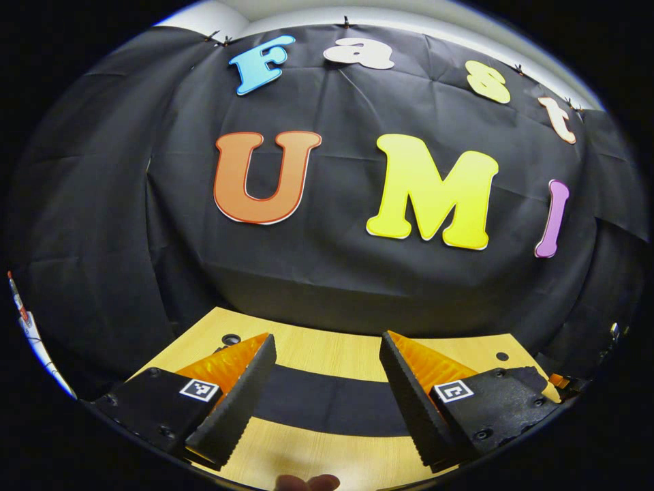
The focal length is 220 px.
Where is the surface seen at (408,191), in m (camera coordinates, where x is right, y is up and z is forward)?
(0.206, 0.156, 0.512)

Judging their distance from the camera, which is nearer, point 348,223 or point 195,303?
point 348,223

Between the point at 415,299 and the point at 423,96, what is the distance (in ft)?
2.231

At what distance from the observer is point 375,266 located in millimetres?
560

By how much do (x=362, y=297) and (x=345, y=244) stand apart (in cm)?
17.7

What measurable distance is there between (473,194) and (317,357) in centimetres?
66.0

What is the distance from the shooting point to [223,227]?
59.2 centimetres

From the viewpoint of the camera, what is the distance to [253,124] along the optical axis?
1.753 feet

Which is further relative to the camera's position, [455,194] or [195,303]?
[195,303]

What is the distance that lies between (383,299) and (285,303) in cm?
28.8

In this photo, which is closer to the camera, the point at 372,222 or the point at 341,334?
the point at 372,222

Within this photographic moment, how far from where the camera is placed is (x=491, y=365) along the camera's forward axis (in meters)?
0.416

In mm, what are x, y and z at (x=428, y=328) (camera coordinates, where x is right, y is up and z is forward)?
(327, -302, 601)

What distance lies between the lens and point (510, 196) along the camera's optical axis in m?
0.459

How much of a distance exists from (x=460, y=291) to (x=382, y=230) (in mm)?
317

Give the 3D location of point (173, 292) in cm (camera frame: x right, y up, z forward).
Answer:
(-59.5, -20.2, 67.2)

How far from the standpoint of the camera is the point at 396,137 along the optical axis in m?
0.485

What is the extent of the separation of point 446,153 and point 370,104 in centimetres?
25.7

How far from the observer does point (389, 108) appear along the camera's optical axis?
0.472m

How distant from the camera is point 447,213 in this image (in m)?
0.509

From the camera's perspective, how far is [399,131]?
48.2cm
